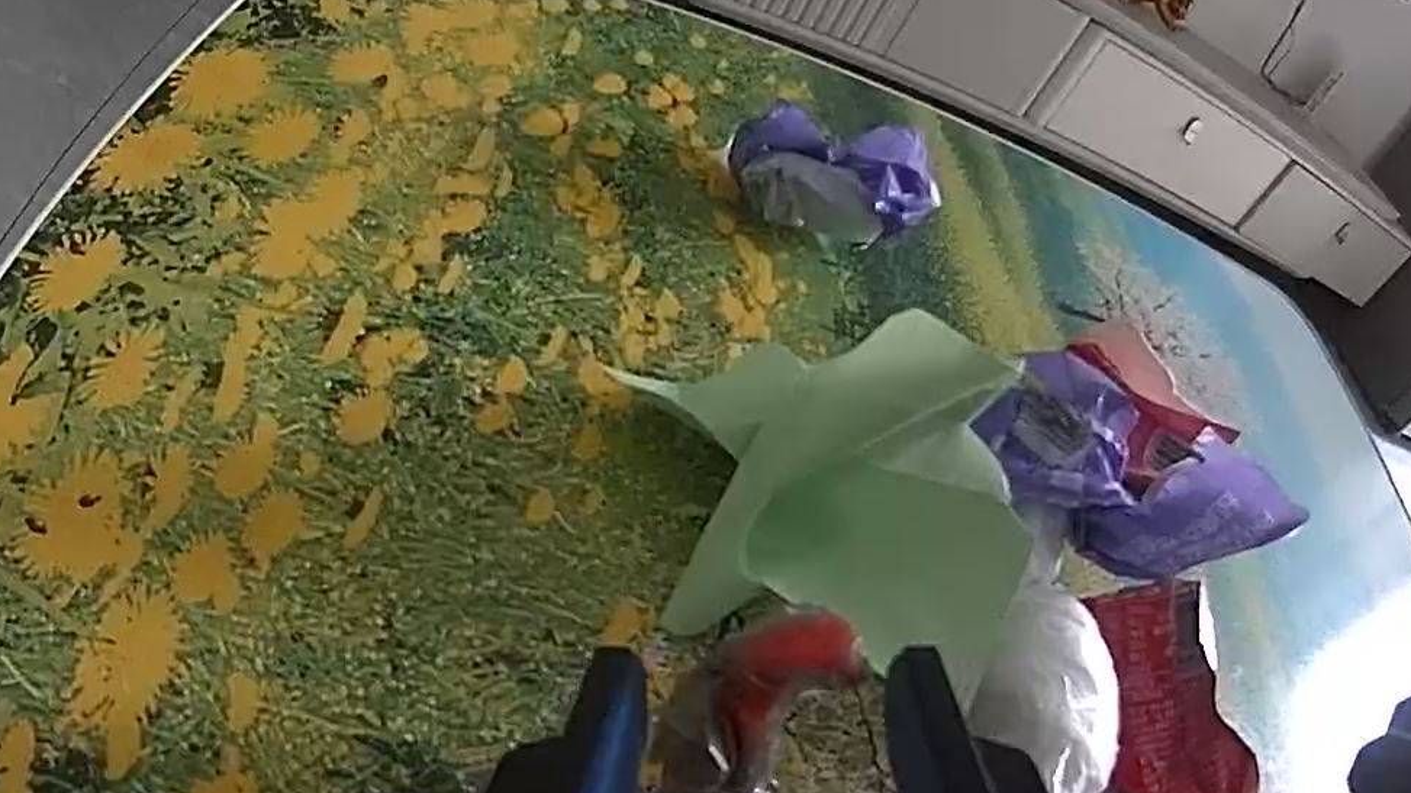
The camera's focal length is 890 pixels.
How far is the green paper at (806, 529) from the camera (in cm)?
17.9
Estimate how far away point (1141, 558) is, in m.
0.211
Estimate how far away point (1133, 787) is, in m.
0.191
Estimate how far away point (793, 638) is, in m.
0.121
